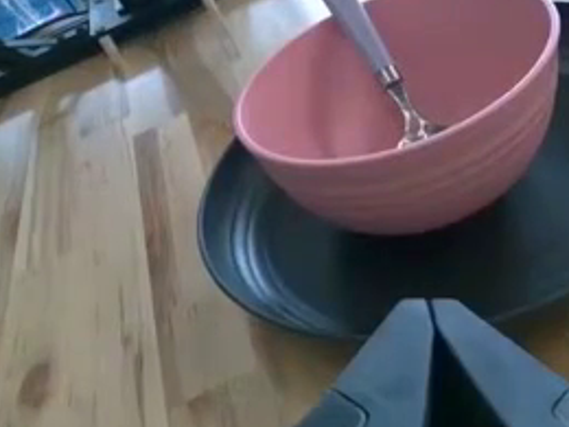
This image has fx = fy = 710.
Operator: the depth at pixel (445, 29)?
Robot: approximately 35.9 cm
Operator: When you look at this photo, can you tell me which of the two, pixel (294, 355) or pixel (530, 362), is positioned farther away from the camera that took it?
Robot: pixel (294, 355)
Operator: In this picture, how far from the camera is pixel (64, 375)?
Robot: approximately 36.7 cm
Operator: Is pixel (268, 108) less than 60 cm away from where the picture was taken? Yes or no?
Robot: yes
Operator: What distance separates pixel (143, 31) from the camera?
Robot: approximately 73.9 cm
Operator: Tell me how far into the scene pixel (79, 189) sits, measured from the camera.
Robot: approximately 52.2 cm
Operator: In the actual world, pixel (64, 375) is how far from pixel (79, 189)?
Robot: approximately 18.6 cm
